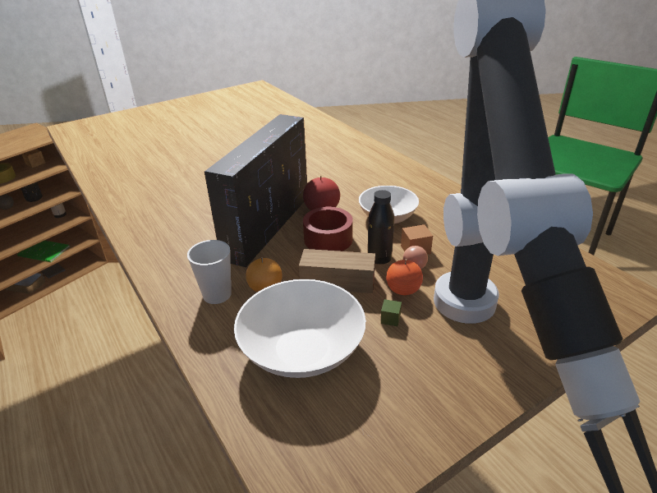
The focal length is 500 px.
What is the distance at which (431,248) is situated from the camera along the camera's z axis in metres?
0.966

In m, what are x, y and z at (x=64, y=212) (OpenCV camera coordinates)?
(-1.263, -0.163, 2.403)

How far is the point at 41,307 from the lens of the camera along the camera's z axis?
2292mm

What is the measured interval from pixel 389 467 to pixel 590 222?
1.210 ft

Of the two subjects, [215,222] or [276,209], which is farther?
[276,209]

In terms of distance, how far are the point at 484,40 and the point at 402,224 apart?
498 mm

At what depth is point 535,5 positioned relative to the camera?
0.604 meters

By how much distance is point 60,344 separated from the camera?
82.74 inches

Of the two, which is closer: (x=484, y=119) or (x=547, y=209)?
(x=547, y=209)

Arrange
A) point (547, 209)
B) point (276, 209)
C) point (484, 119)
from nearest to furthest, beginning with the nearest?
point (547, 209) < point (484, 119) < point (276, 209)

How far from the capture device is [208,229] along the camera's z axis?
106.1cm

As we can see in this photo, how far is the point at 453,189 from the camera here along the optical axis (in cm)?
117.8

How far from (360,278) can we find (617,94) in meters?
2.100

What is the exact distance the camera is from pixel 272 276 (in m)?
0.858

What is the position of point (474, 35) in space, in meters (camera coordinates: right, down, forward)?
(0.178, -0.257, 0.612)

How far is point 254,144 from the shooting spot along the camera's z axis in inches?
37.14

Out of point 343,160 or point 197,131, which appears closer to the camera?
point 343,160

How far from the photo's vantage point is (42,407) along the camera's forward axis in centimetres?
184.4

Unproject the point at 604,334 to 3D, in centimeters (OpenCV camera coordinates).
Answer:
(25.4, 8.1, 46.1)

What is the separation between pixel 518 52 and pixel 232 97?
4.306ft

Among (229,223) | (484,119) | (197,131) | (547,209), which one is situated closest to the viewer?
(547,209)

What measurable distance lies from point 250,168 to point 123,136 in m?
0.769

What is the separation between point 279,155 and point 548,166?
1.872 feet
